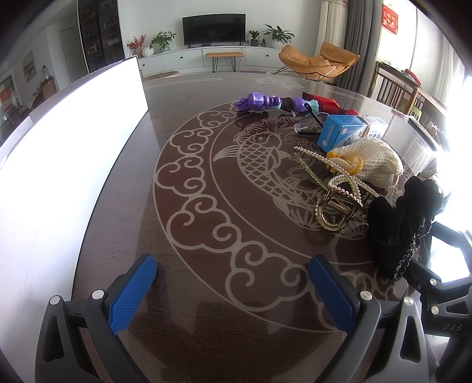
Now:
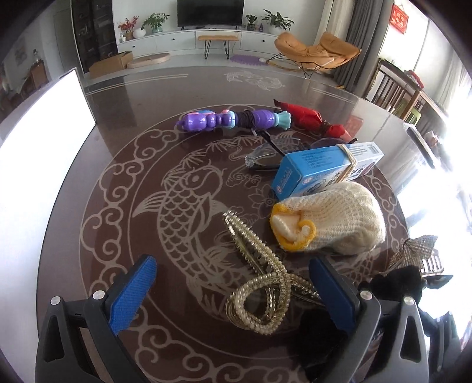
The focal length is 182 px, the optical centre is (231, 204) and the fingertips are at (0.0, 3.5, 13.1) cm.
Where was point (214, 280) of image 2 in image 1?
[295, 199]
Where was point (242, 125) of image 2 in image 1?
[285, 108]
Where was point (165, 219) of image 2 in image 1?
[244, 161]
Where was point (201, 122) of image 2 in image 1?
[260, 100]
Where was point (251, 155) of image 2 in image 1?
[298, 125]
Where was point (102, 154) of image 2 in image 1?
[165, 126]
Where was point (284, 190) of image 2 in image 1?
[328, 143]
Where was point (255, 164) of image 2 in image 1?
[302, 130]
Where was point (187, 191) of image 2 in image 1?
[257, 144]
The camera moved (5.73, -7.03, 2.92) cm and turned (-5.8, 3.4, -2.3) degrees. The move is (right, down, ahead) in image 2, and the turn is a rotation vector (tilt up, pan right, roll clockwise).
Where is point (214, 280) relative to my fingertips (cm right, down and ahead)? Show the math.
In image 1: (295, 199)
Lens distortion: small
Without the rotation = (295, 199) rotated by (5.8, -3.4, 2.3) degrees = (284, 183)
Disparity in y = 183 − 280 = -97 px
Pixels from centre = 183 − 204 = -21 px
Depth = (focal length × move down − pixels from centre × move ahead) / disparity = (182 × (-7.03) − (-21) × 2.92) / (-97) = (-1279.46 − (-61.32)) / (-97) = -1218.14 / (-97) = 12.6 cm
Right of the camera ≈ -1.3 cm
Down from the camera ≈ 5.6 cm
Offset = (right, down, depth) − fingertips = (-1.3, 5.6, 12.6) − (0.0, 3.5, 13.1) = (-1.3, 2.1, -0.5) cm
If I closed now, would that point be between the fingertips? no
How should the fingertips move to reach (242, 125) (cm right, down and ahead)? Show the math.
In image 1: (285, 108)
Lens distortion: too large to triangulate
Depth ≈ 18.0 cm
Right of the camera ≈ 1.2 cm
Down from the camera ≈ -8.4 cm
Offset = (right, down, depth) − fingertips = (1.2, -8.4, 18.0) − (0.0, 3.5, 13.1) = (1.2, -11.9, 4.9) cm
If I closed now, would that point be between the fingertips? no
